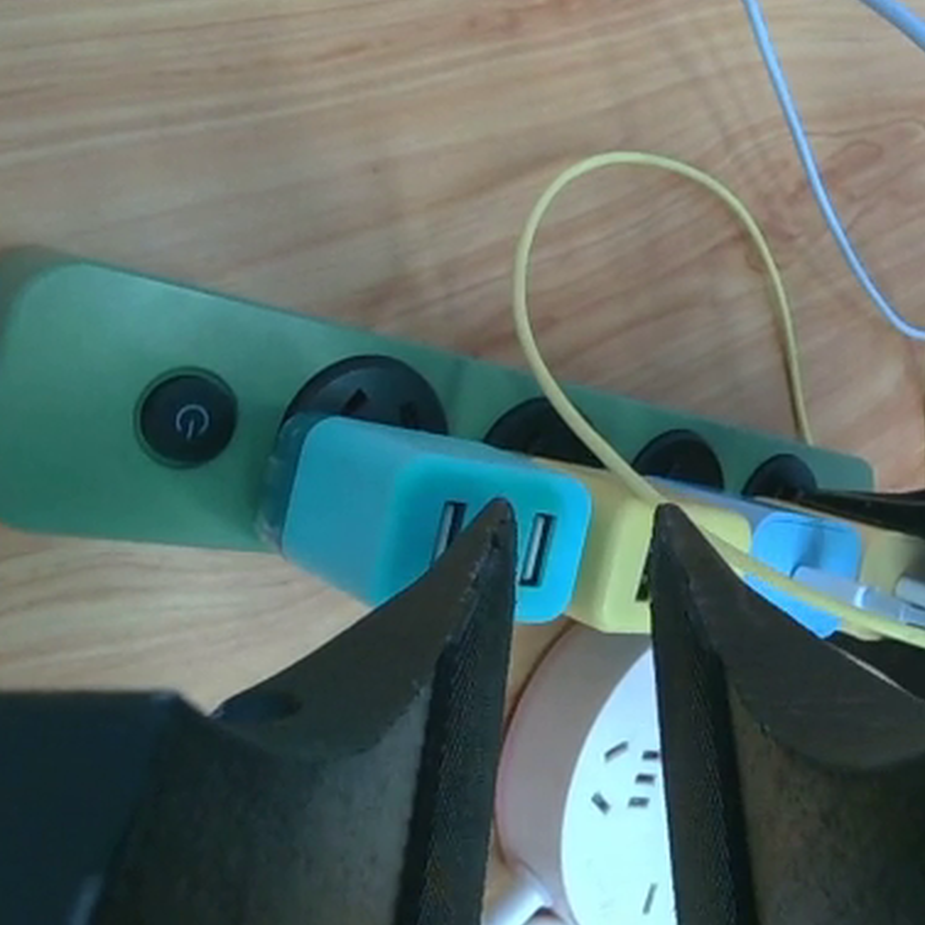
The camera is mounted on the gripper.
If the green power strip is dragged toward the yellow plug, which side of the green power strip trails, right or left?
left

If the green power strip tows the yellow plug behind it, which way is the pair heading in the image, left or right?
left

If each object's y is its pixel distance from the top edge of the image, which is nearer zero, the yellow plug or the green power strip?
the green power strip

If the photo were rotated 90 degrees clockwise, which would be further left: the green power strip or the yellow plug?
the yellow plug

